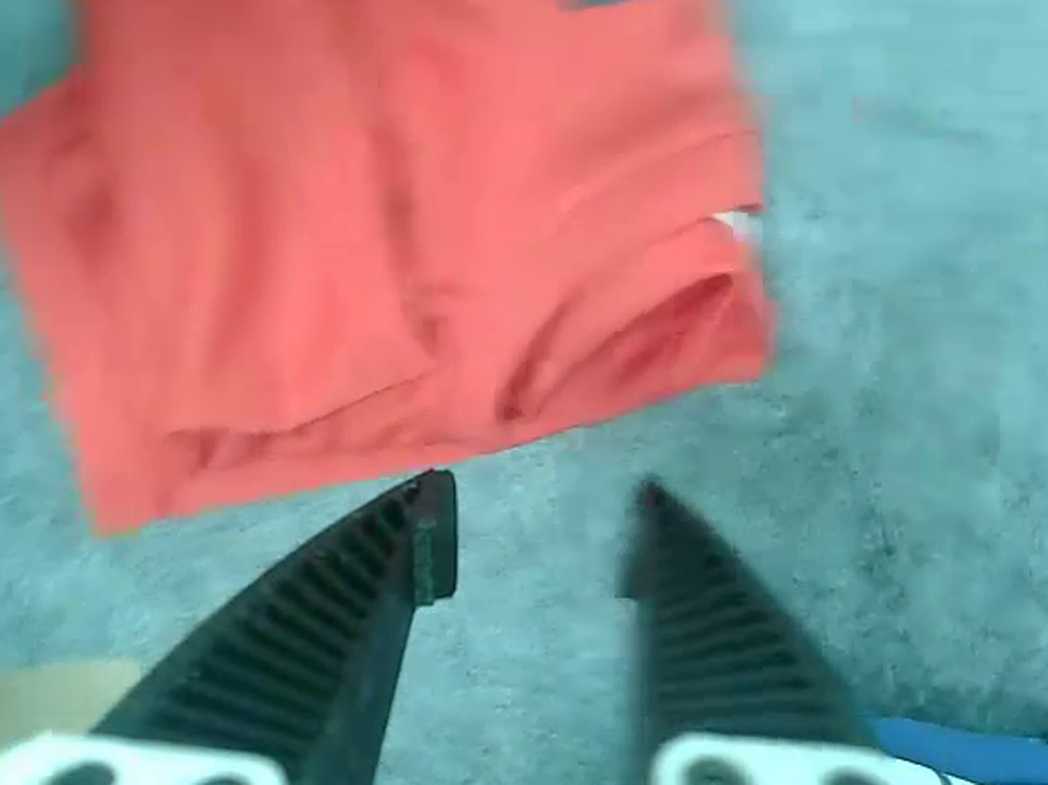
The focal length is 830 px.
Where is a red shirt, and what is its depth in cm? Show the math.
Pixel: (369, 215)
Edges: (2, 242), (742, 91)
Apparent span = sqrt((742 - 2)^2 + (242 - 91)^2) = 755 px
True span: about 18.6 cm
Depth = focal length * true span / apparent span = 830 * 18.6 / 755 = 20.4 cm
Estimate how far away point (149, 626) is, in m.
0.231
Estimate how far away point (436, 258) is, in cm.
21.6
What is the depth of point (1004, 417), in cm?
24.5
